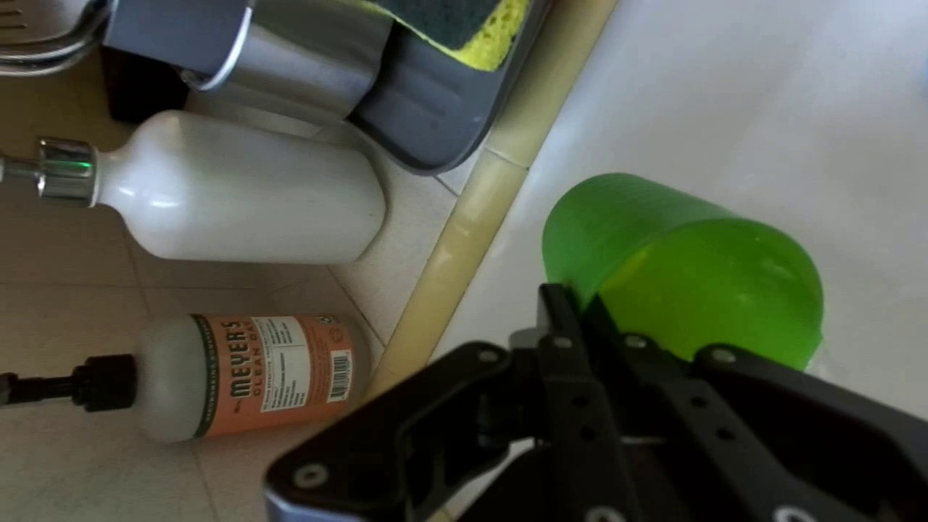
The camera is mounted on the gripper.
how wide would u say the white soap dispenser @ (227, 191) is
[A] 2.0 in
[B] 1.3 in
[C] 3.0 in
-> [C] 3.0 in
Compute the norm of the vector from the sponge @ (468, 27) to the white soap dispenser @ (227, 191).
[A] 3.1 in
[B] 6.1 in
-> [B] 6.1 in
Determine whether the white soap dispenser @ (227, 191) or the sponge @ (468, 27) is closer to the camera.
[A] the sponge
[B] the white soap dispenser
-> [A] the sponge
